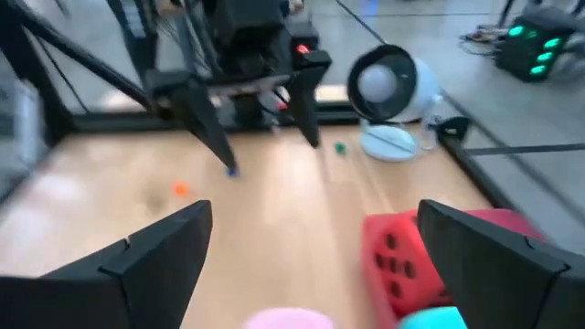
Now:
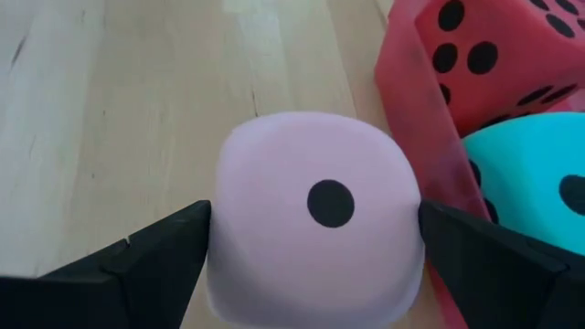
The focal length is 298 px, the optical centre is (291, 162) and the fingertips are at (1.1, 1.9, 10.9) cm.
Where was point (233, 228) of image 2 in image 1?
out of view
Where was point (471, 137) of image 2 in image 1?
[403, 323]
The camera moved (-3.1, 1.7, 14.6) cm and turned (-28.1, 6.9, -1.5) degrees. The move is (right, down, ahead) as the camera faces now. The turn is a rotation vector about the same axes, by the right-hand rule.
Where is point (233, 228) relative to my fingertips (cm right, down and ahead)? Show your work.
Match in image 1: out of view, so can't triangulate
Estimated depth ~ 9.7 cm
Right of the camera = (x - centre x) * depth / focal length = (233 - 291) * 9.7 / 298 = -1.9 cm
Down from the camera = (y - centre y) * depth / focal length = (228 - 162) * 9.7 / 298 = 2.1 cm
From the fingertips = (right, down, depth) - fingertips = (-1.9, 2.1, 9.7) - (1.1, 1.9, 10.9) = (-3.0, 0.2, -1.2) cm
Would the fingertips close on that exact spot? maybe
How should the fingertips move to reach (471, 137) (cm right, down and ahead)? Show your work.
Match in image 1: (403, 323)
Lens distortion: small
Without the rotation = (403, 323) rotated by (28.1, -6.9, 1.5) degrees = (351, 163)
Shift in x = 351 - 471 = -120 px
Pixels from centre = 351 - 291 = 60 px
Depth = (focal length * move right - pixels from centre * move ahead) / shift = (298 * (-3.1) - 60 * 14.6) / (-120) = (-923.8 - 876) / (-120) = -1799.8 / (-120) = 15.0 cm
Right of the camera = (x - centre x) * depth / focal length = (471 - 291) * 15.0 / 298 = 9.1 cm
Down from the camera = (y - centre y) * depth / focal length = (137 - 162) * 15.0 / 298 = -1.3 cm
From the fingertips = (right, down, depth) - fingertips = (9.1, -1.3, 15.0) - (1.1, 1.9, 10.9) = (8.0, -3.2, 4.1) cm
Would the fingertips close on that exact spot? no
